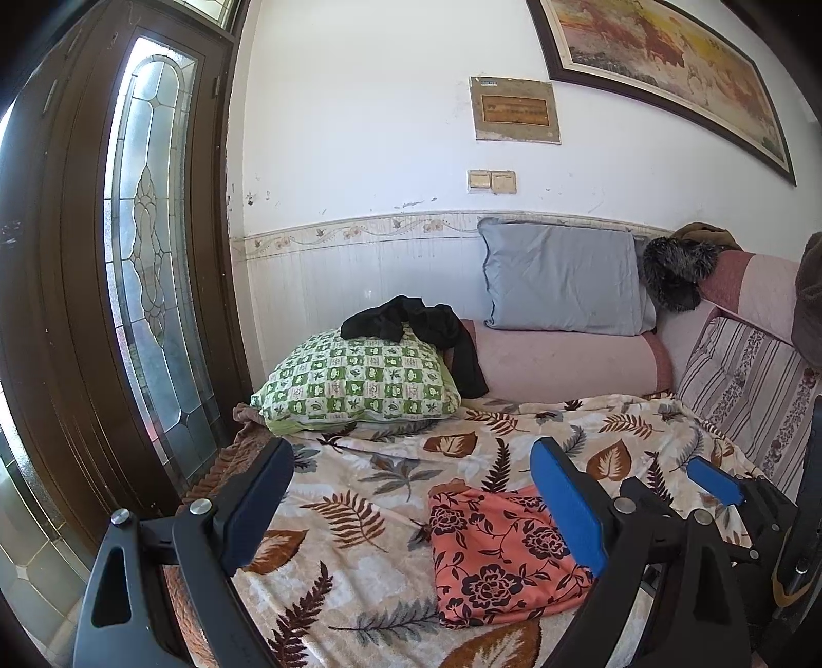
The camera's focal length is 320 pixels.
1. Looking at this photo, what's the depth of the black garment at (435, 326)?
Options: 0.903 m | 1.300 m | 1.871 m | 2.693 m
0.903 m
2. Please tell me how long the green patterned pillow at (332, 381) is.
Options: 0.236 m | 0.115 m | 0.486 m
0.486 m
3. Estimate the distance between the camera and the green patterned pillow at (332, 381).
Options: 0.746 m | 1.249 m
0.746 m
